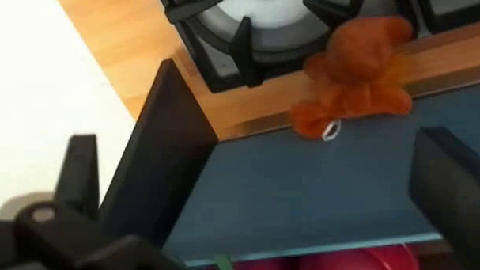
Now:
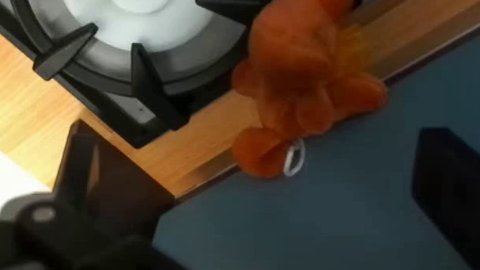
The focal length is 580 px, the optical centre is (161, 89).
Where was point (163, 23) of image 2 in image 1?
[270, 8]
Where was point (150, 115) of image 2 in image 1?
[233, 71]
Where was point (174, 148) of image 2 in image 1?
[237, 101]
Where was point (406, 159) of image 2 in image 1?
[418, 147]
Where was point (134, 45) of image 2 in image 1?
[245, 18]
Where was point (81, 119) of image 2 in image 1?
[171, 59]
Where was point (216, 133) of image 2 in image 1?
[272, 100]
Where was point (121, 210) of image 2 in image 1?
[187, 133]
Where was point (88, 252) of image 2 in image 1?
on the gripper
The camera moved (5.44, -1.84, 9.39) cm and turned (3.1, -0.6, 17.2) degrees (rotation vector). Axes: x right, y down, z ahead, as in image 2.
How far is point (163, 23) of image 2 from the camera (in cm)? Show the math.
Match in image 1: (270, 8)
Lens distortion: small
Corrected for the turn = (270, 8) rotated by (-3.1, 0.6, -17.2) degrees = (251, 10)
Disparity in x = 251 - 163 = 88 px
Pixels from centre = 251 - 161 = 90 px
Depth = (focal length × move right - pixels from centre × move ahead) / disparity = (580 × 5.44 - 90 × 9.39) / 88 = (3155.2 - 845.1) / 88 = 2310.1 / 88 = 26.3 cm
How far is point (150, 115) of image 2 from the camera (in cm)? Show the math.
Match in image 1: (233, 71)
Lens distortion: small
Corrected for the turn = (233, 71) rotated by (-3.1, 0.6, -17.2) degrees = (235, 81)
Disparity in x = 235 - 150 = 85 px
Pixels from centre = 235 - 161 = 74 px
Depth = (focal length × move right - pixels from centre × move ahead) / disparity = (580 × 5.44 - 74 × 9.39) / 85 = (3155.2 - 694.86) / 85 = 2460.34 / 85 = 28.9 cm
